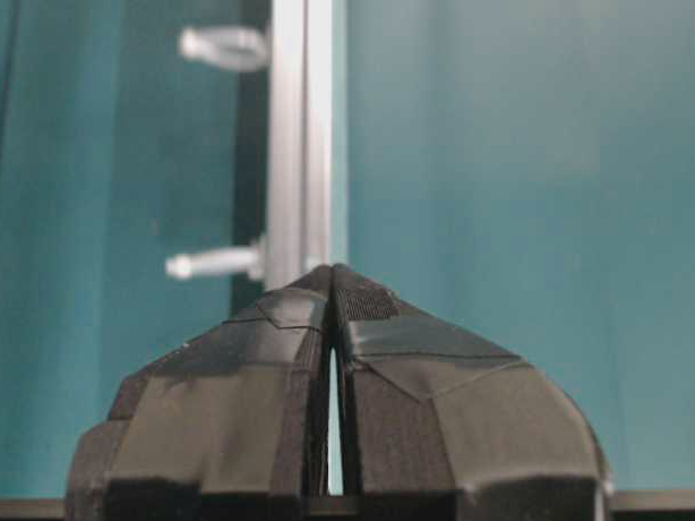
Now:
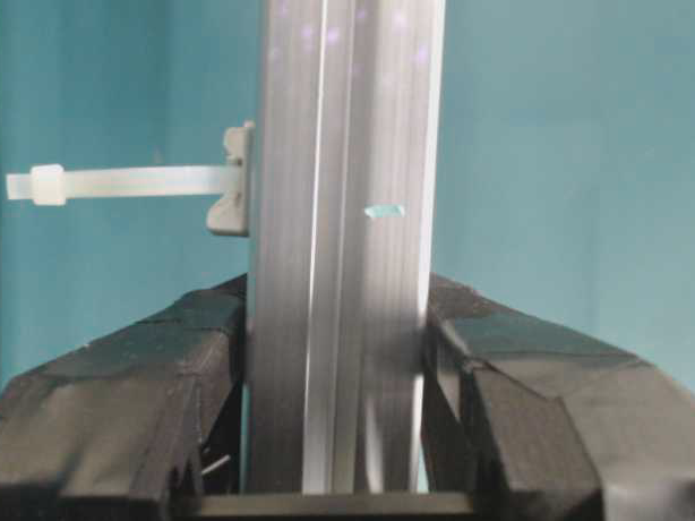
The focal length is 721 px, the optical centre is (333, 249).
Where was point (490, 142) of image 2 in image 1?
[468, 218]
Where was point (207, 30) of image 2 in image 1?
[182, 119]
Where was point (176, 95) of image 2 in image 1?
[148, 180]
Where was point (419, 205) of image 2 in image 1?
moved
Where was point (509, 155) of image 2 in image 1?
[488, 231]
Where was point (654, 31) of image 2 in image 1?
[615, 110]
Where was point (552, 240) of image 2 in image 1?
[543, 317]
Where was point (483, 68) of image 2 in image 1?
[454, 148]
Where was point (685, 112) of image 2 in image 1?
[658, 184]
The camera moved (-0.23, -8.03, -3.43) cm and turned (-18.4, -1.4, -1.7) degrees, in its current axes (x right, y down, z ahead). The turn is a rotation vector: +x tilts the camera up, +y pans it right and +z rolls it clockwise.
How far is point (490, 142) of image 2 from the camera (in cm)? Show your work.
Same point in image 1: (468, 218)
Lens distortion: small
Corrected for the turn = (468, 218) rotated by (18.4, 1.4, 1.7) degrees = (501, -22)
Shift in y = -22 - 142 = -164 px
Pixels from centre = -22 - 249 = -271 px
Depth = (focal length · move down - pixels from centre · move ahead) / shift = (721 · (-8.03) - (-271) · (-3.43)) / (-164) = (-5789.63 - 929.53) / (-164) = -6719.16 / (-164) = 41.0 cm
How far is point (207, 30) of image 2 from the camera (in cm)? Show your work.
Same point in image 1: (182, 119)
Lens distortion: small
Corrected for the turn = (182, 119) rotated by (18.4, 1.4, 1.7) degrees = (191, -148)
Shift in y = -148 - 30 = -178 px
Pixels from centre = -148 - 249 = -397 px
Depth = (focal length · move down - pixels from centre · move ahead) / shift = (721 · (-8.03) - (-397) · (-3.43)) / (-178) = (-5789.63 - 1361.71) / (-178) = -7151.34 / (-178) = 40.2 cm
